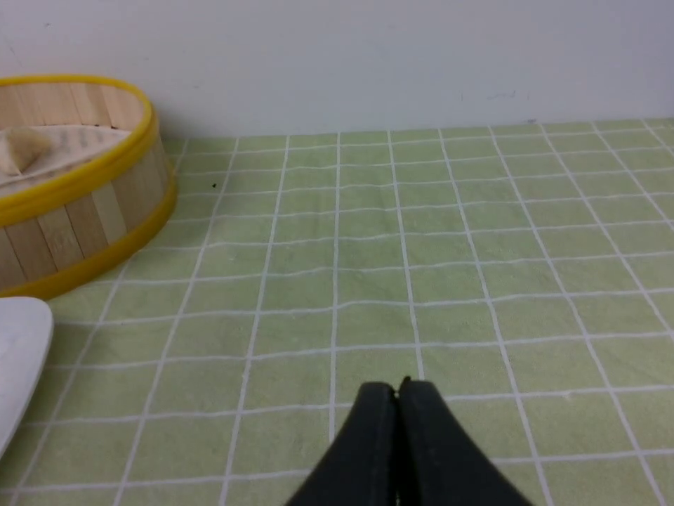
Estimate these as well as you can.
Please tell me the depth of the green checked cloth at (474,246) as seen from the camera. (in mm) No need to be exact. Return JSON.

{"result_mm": 437}

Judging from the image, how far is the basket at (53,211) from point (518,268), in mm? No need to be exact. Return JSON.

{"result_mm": 295}

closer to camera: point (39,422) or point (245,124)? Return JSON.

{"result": "point (39,422)"}

